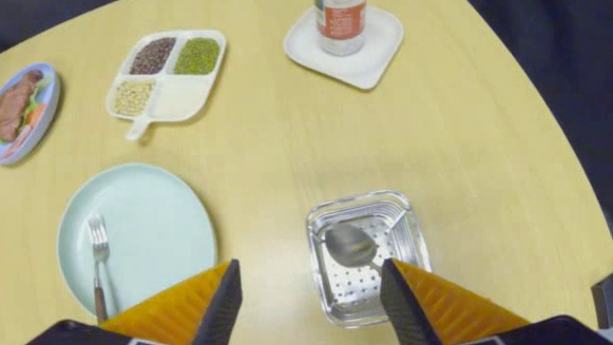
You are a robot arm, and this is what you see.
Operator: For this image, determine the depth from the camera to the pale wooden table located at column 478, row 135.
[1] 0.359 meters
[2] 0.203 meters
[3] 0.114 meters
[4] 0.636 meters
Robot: 1
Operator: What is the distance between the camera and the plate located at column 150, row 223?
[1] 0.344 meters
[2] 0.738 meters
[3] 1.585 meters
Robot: 1
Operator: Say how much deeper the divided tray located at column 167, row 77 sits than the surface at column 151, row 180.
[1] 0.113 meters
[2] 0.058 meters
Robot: 2
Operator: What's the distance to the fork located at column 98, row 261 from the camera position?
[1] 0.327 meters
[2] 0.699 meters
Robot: 1
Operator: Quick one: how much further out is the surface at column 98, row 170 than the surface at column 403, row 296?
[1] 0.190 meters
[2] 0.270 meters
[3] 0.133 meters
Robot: 2
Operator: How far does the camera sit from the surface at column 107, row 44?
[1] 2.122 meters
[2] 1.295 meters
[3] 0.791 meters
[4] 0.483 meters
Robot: 4
